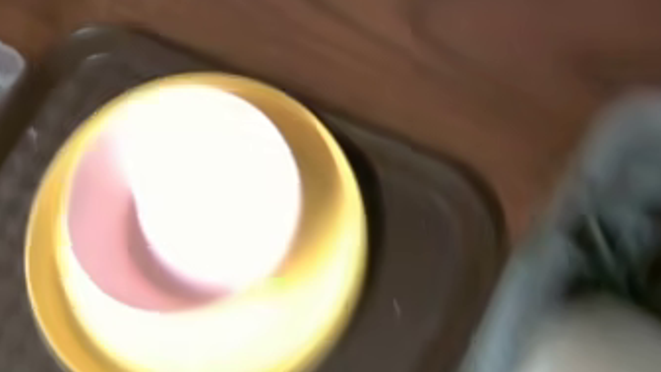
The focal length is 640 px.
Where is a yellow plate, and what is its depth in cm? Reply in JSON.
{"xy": [300, 304], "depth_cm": 33.7}
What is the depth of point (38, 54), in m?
0.411
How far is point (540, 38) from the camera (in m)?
0.363
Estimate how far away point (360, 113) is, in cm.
36.8
